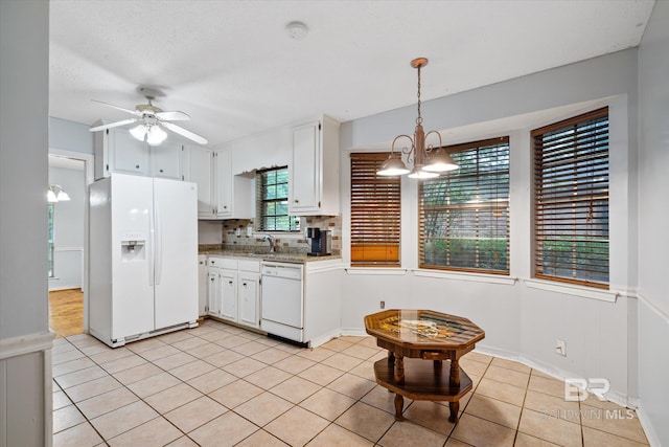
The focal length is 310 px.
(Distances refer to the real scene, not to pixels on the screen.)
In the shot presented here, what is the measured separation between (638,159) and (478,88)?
131 centimetres

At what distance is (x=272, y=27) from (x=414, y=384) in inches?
98.3

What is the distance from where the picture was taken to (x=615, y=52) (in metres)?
2.28

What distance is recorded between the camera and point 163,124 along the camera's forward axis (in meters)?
2.95

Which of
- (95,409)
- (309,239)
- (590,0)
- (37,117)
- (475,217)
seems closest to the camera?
(37,117)

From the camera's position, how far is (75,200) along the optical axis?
6.56 m

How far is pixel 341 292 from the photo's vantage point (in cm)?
379

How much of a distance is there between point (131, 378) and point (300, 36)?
9.90 ft

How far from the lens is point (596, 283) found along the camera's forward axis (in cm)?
249

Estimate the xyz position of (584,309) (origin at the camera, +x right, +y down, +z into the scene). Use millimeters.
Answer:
(2000, 685, 2504)

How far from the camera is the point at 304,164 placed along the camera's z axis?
146 inches

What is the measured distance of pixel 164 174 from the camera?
425 centimetres

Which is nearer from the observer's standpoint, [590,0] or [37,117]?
[37,117]

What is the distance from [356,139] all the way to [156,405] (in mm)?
3111

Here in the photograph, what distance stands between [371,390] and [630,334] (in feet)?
6.29

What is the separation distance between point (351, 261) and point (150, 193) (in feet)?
8.20

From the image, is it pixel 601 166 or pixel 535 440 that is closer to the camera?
pixel 535 440

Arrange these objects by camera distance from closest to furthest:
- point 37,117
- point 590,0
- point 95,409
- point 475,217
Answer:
point 37,117 → point 590,0 → point 95,409 → point 475,217

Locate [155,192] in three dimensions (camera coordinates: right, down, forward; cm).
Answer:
(-211, -37, 369)

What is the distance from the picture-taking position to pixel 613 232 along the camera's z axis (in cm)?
233

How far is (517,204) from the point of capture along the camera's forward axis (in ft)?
9.95

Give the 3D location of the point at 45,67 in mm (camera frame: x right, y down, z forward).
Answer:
(-1192, -642, 1292)
